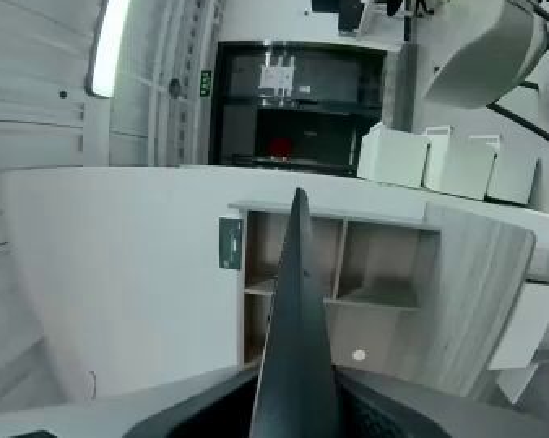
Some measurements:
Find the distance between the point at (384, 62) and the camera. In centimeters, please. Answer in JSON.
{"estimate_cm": 284.3}
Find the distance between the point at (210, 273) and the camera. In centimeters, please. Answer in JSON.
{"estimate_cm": 89.0}
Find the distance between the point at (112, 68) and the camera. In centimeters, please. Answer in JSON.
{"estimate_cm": 137.1}
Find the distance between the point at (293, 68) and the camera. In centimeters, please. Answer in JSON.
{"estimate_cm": 310.8}
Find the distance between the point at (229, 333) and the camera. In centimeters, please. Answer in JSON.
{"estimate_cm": 92.8}
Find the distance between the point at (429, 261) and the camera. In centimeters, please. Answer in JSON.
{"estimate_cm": 63.3}
